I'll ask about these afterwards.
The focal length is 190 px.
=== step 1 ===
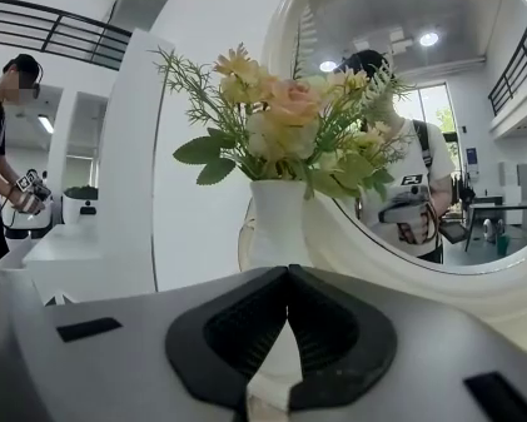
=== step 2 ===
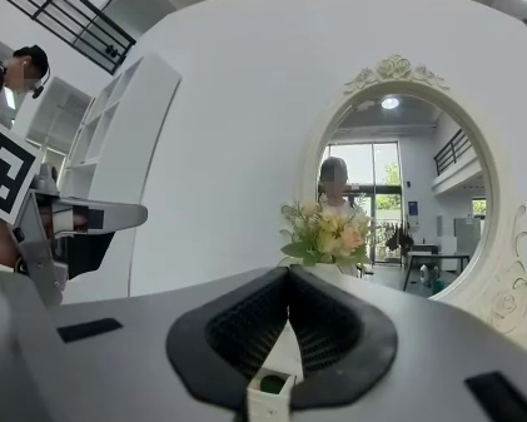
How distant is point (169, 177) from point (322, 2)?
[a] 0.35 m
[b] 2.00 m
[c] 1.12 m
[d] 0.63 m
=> [c]
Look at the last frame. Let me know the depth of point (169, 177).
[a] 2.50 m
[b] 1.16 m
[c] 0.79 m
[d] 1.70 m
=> [c]
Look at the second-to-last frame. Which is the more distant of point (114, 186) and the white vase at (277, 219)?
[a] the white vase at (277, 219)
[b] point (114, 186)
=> [b]
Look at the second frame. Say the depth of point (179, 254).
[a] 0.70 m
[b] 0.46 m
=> [a]
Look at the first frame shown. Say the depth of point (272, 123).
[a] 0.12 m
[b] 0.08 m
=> [a]
